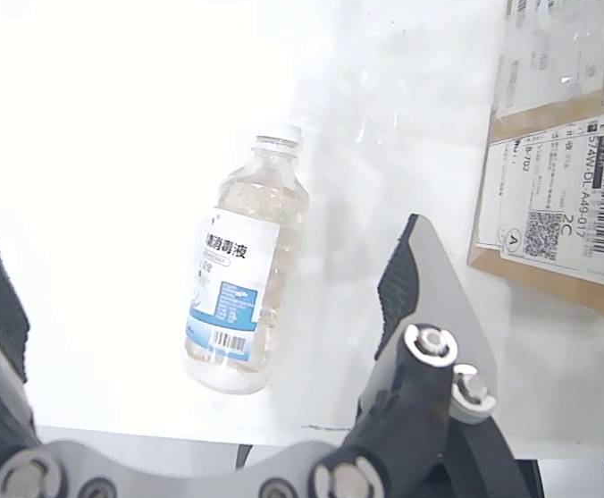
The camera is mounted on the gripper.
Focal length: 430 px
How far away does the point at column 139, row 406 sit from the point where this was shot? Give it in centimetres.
34.3 centimetres.
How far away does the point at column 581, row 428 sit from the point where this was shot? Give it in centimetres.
39.5 centimetres.
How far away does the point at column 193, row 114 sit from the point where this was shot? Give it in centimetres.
31.8 centimetres.
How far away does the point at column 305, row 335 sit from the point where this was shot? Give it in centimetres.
35.5 centimetres.
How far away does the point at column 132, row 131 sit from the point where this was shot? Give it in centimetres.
31.2 centimetres.
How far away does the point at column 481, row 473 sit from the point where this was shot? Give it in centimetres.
8.8 centimetres.
